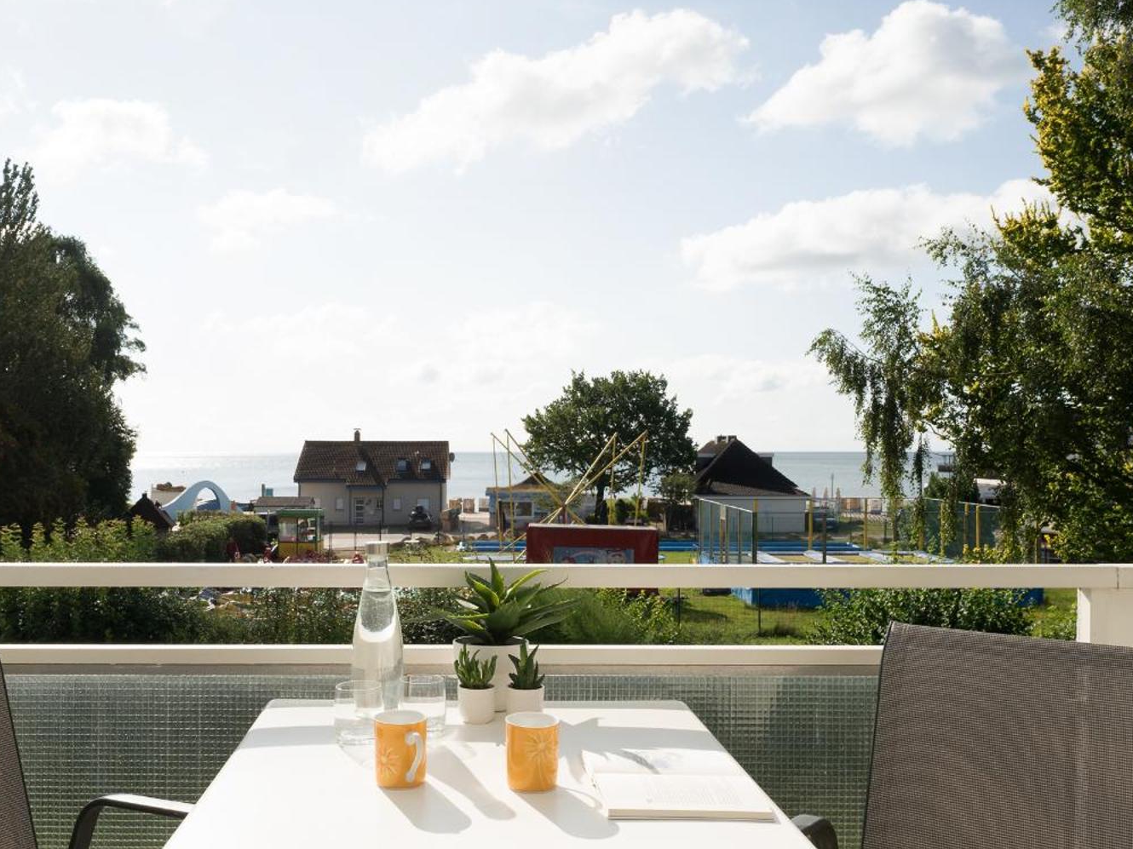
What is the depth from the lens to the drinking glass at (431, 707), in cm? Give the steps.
Edges: (431, 674), (431, 739)
Real size across the line of sight ≈ 10.5 cm
Apparent size = 739 - 674 = 65 px
Focal length ≈ 1060 px
Depth = focal length × real size / apparent size = 1060 × 10.5 / 65 = 171.2 cm
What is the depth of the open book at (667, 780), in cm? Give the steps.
Edges: (591, 784), (760, 788)
Real size across the line of sight ≈ 23.1 cm
Apparent size = √((760 - 591)² + (788 - 784)²) = 169 px
Depth = focal length × real size / apparent size = 1060 × 23.1 / 169 = 144.9 cm
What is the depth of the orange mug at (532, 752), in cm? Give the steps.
Edges: (530, 711), (532, 793)
Real size across the line of sight ≈ 11.2 cm
Apparent size = √((532 - 530)² + (793 - 711)²) = 82 px
Depth = focal length × real size / apparent size = 1060 × 11.2 / 82 = 144.8 cm
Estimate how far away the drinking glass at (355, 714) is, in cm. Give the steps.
Edges: (358, 679), (358, 746)
Real size across the line of sight ≈ 10.9 cm
Apparent size = 746 - 679 = 67 px
Depth = focal length × real size / apparent size = 1060 × 10.9 / 67 = 172.4 cm
